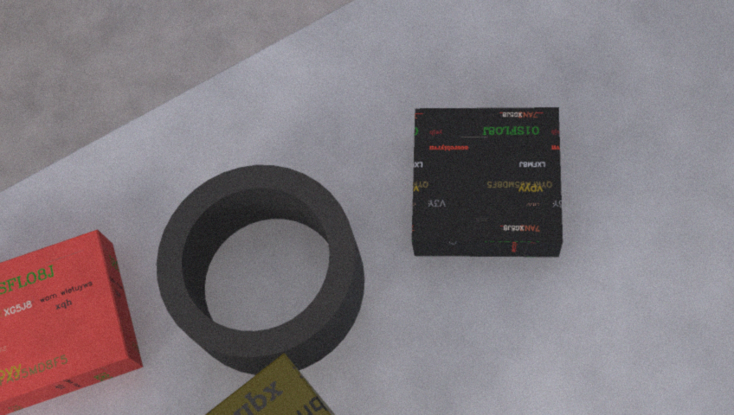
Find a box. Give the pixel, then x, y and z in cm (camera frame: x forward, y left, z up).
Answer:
(486, 182), at (53.3, -6.4, 1.3)

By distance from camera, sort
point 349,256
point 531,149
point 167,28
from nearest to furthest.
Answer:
point 349,256
point 531,149
point 167,28

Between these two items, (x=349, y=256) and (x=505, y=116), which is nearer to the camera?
(x=349, y=256)

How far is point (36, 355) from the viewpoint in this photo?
0.53 m

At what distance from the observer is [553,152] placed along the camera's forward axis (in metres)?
0.54

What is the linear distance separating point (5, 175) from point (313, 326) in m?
1.29

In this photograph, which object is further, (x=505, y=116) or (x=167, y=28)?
(x=167, y=28)

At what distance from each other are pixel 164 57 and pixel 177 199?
1.17 meters

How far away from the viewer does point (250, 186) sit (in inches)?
20.61

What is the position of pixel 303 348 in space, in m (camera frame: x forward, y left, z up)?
(0.502, 0.032, -0.071)

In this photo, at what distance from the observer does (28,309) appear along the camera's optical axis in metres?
0.54

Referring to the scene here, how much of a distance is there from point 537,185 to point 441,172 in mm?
51

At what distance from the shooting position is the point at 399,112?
0.58 metres

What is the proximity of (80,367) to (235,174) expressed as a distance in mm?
128

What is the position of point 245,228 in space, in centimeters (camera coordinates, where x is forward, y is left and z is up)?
(56.7, 6.9, -1.2)

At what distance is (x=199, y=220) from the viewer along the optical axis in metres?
0.52

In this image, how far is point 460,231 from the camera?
526mm

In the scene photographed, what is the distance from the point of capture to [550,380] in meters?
0.52
